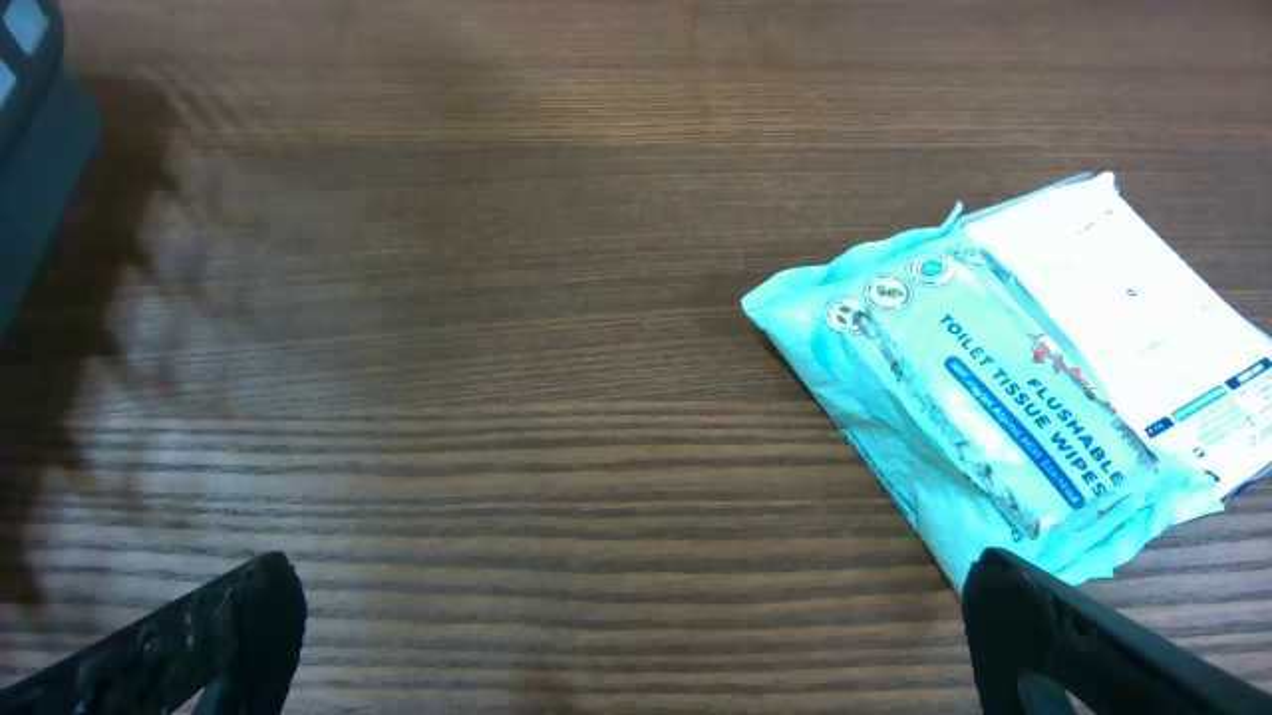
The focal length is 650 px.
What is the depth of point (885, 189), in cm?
27.1
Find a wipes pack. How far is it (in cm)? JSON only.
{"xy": [1022, 465], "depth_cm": 17.4}
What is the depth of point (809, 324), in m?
0.21
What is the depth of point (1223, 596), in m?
0.20
